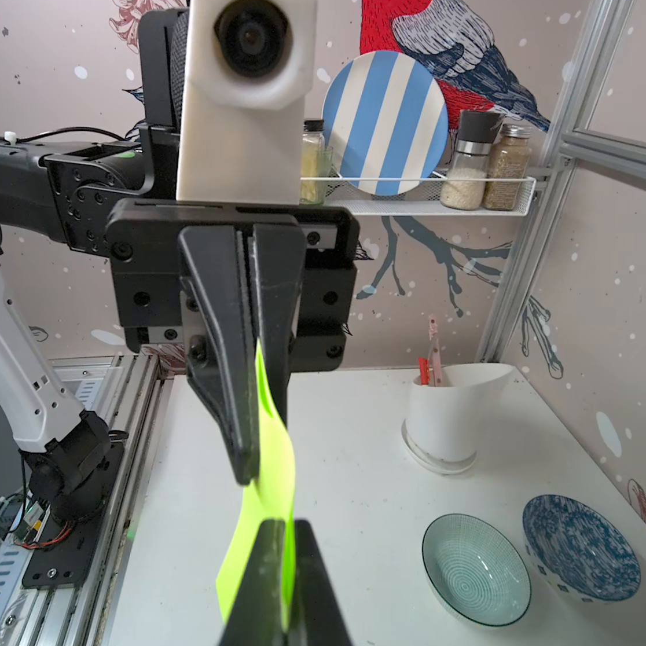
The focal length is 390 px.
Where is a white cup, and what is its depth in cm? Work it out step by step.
Pixel: (451, 408)
Opposite edges: (424, 465), (467, 364)
Size in the image = √((467 − 424)² + (465 − 364)²) = 110 px
Actual size ≈ 16.2 cm
Distance = focal length × actual size / size in the image = 390 × 16.2 / 110 = 57.4 cm
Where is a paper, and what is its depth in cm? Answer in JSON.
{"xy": [270, 492], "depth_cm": 8.9}
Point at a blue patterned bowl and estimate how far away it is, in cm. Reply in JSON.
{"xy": [583, 555], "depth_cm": 49.0}
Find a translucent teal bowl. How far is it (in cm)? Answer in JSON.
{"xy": [474, 565], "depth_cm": 46.6}
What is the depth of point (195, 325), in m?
0.159
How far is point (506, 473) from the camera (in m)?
0.603
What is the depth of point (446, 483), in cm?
58.4
